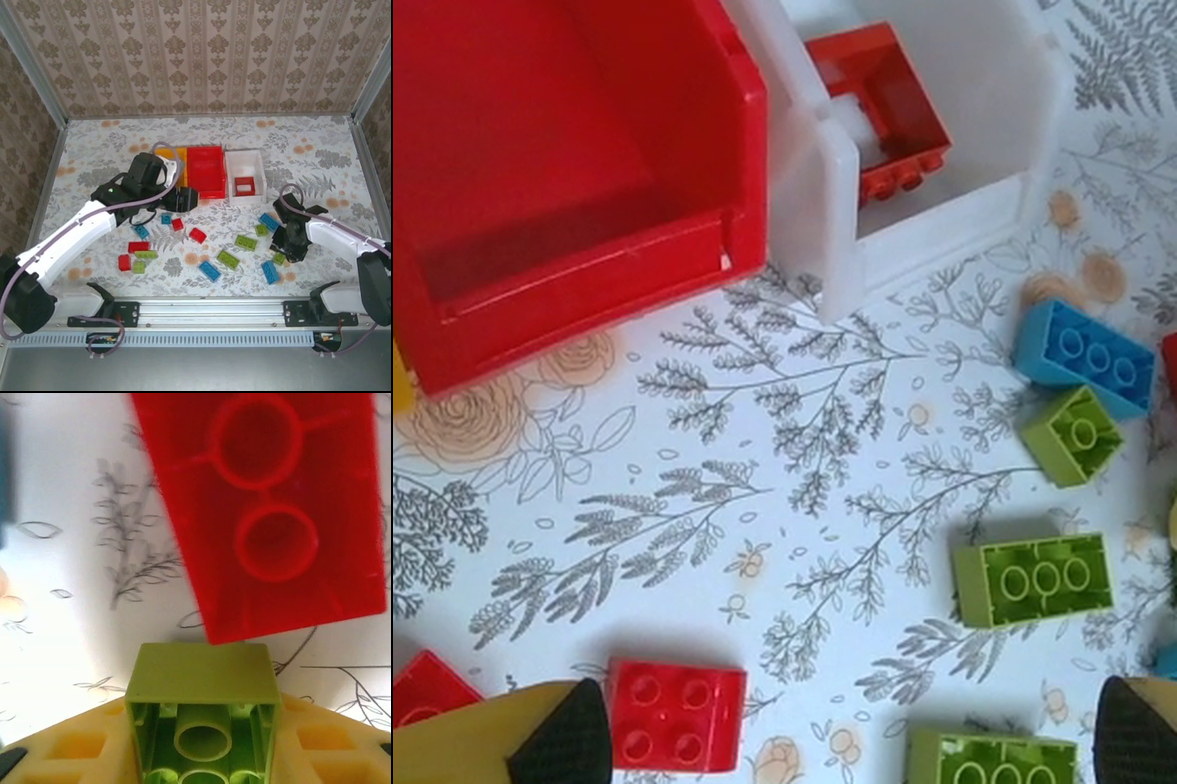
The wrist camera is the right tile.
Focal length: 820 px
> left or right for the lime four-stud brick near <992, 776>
right
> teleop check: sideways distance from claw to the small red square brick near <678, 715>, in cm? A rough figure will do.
5 centimeters to the left
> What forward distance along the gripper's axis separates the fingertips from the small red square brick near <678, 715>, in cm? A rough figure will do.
12 centimeters
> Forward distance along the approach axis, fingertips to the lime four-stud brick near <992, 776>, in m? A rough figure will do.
0.14 meters
